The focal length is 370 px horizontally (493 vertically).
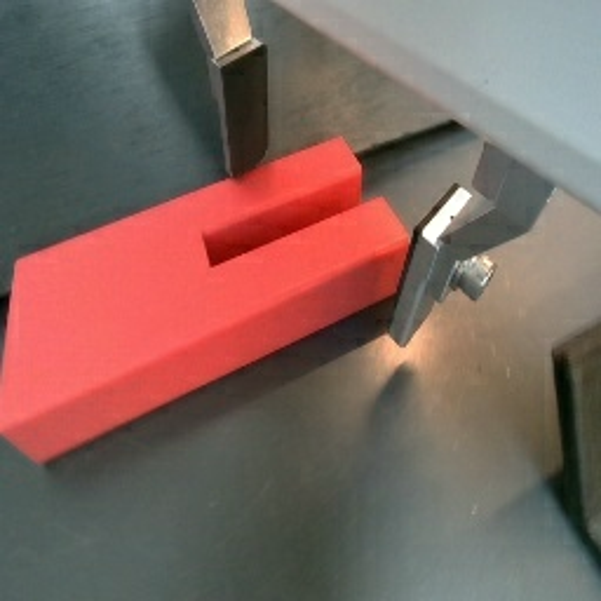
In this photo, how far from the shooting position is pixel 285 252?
143 mm

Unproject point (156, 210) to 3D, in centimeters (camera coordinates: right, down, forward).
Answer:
(-6.0, -3.1, 16.0)

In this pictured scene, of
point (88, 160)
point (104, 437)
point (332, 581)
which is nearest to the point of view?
point (332, 581)

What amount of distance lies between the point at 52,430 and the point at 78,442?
1.0cm

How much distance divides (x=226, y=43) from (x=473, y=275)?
104 millimetres

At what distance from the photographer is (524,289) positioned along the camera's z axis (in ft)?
0.519

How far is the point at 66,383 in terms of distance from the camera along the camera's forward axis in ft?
0.394

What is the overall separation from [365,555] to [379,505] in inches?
0.49

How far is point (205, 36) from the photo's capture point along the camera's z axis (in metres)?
0.130

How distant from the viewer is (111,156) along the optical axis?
0.169 m

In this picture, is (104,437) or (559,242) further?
(559,242)

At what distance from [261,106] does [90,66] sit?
8.3 cm

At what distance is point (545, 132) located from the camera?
0.054 meters

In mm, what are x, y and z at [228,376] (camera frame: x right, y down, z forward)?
(-25, 22, 146)

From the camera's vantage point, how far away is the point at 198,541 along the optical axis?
0.117 m

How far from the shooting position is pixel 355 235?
0.476ft

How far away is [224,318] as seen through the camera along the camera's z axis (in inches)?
5.10

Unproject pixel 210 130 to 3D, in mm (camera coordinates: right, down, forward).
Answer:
(-40, -63, 178)

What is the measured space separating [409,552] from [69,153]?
0.183 m

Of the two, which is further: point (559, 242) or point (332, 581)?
point (559, 242)

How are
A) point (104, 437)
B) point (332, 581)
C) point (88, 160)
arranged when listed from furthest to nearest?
point (88, 160) > point (104, 437) > point (332, 581)

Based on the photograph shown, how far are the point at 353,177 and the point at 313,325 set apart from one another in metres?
0.057

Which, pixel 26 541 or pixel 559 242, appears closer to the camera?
pixel 26 541
